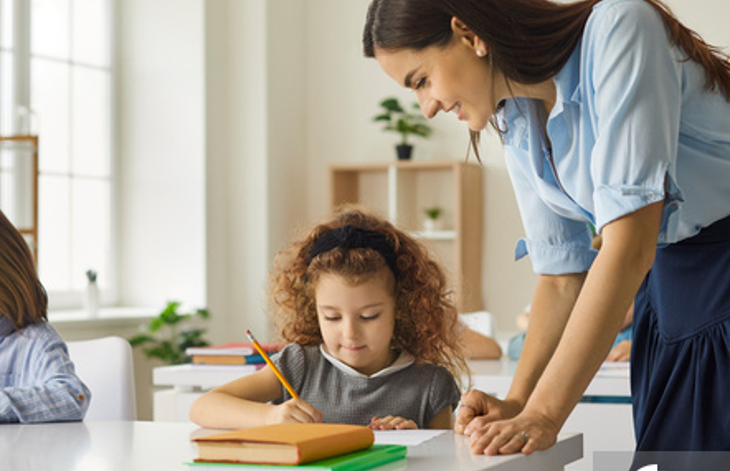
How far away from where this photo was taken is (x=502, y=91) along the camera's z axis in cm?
147

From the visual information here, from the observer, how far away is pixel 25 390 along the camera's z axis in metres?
1.79

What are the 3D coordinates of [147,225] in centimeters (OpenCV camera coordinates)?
(-104, -5, 589)

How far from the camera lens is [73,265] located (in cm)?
567

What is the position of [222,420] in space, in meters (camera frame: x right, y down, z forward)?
(-0.20, 0.26, 1.74)

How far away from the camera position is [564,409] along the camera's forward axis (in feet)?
4.31

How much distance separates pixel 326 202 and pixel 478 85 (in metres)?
4.83

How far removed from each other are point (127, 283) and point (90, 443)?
4488 millimetres

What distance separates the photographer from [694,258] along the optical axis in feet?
4.68

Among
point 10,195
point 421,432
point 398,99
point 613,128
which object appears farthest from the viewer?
point 398,99

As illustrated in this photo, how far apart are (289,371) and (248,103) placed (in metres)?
4.16

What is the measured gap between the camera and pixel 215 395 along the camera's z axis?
179 centimetres

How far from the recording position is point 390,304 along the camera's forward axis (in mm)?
1919

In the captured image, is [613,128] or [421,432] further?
[421,432]

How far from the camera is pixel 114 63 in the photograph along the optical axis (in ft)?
19.6

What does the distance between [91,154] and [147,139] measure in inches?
11.1

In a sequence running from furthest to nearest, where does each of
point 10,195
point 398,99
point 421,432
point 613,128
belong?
point 398,99 > point 10,195 > point 421,432 > point 613,128

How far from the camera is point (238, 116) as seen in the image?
19.7ft

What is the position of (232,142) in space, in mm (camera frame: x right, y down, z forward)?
(-649, -451, 6018)

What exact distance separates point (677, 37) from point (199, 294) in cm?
454

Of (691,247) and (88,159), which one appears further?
(88,159)

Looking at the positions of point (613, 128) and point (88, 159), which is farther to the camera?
point (88, 159)

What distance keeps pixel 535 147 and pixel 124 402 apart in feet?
2.94
